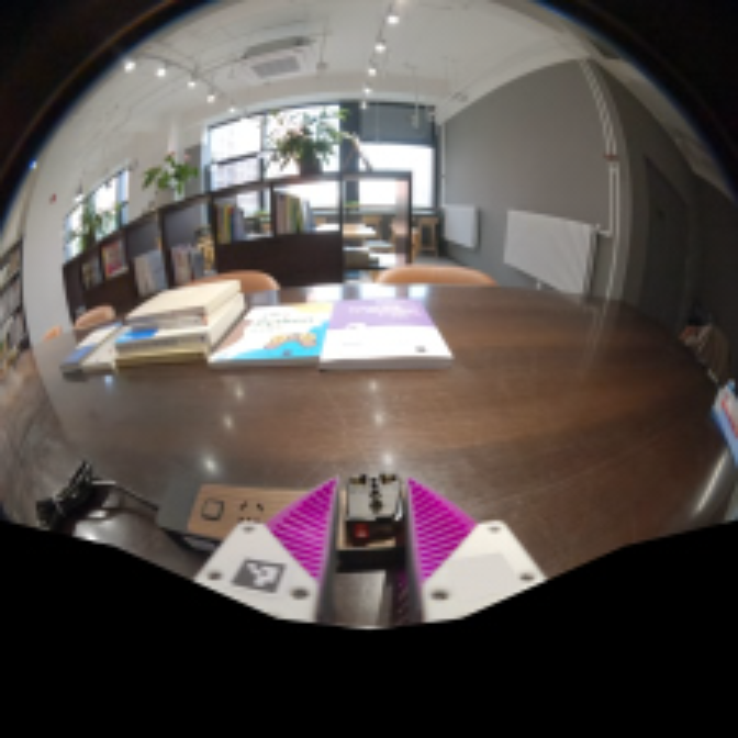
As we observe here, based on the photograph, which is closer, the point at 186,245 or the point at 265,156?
the point at 186,245

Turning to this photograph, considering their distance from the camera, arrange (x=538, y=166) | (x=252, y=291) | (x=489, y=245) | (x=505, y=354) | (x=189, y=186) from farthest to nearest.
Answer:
(x=189, y=186) > (x=489, y=245) > (x=538, y=166) > (x=252, y=291) > (x=505, y=354)

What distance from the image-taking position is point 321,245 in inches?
57.47

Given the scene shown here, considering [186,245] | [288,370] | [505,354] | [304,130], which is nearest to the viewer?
[288,370]

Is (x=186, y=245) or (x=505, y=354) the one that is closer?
(x=505, y=354)

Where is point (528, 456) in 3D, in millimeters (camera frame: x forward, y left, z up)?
(265, -171, -95)

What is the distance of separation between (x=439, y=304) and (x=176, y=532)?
2.133ft

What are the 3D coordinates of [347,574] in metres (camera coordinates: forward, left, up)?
(0.172, 0.016, -0.153)

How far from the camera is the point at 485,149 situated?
302.2 cm

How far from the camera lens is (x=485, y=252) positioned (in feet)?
12.575

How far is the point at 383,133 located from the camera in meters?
4.472

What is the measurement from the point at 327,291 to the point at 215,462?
1.890 ft

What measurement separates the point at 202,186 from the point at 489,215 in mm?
5843

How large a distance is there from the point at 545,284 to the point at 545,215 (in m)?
0.776

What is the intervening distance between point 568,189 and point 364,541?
310.2 cm

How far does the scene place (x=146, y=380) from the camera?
0.387 m

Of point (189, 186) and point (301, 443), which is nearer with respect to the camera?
point (301, 443)

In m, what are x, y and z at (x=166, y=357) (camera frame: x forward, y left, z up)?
(0.436, 0.376, 0.020)

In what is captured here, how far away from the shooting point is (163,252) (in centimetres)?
137.5

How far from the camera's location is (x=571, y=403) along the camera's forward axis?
0.334 m

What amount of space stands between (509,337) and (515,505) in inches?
14.67

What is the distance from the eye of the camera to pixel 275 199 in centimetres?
134.8

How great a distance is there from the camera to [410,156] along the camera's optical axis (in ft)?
15.648
